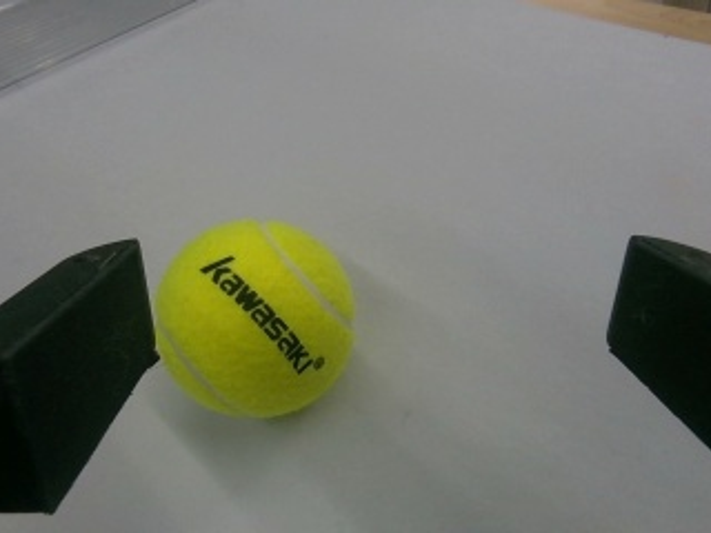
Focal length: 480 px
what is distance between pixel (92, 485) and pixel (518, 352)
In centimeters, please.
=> 16.1
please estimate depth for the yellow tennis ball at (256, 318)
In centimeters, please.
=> 13.3
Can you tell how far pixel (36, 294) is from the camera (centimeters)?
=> 7.0
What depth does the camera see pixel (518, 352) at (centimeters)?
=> 18.5
